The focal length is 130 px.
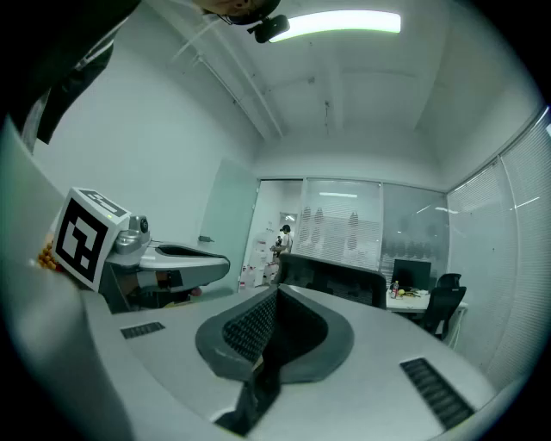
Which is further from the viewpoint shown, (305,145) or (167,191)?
(305,145)

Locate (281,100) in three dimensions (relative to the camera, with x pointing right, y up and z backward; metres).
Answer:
(0.086, 2.269, -1.932)

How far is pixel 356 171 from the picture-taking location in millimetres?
1850

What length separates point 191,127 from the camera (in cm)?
138.5

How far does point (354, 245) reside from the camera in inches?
67.70

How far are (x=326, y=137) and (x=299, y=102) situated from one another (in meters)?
0.835

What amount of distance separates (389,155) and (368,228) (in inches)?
53.11

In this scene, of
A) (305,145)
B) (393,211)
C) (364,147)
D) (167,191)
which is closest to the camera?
(167,191)

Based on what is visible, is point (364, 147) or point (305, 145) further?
point (305, 145)

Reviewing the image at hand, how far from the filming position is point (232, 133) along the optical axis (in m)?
2.001

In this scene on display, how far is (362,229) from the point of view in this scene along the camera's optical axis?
5.626 feet

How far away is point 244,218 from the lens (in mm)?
2341

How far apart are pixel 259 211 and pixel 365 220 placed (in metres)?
1.910

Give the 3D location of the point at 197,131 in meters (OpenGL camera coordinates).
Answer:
(-1.139, 1.281, -1.474)

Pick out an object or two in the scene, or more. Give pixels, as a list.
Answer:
- chair [337, 280]

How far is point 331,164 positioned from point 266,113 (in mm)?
1692

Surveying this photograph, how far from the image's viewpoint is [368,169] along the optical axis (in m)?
1.783

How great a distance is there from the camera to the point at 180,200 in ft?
4.756
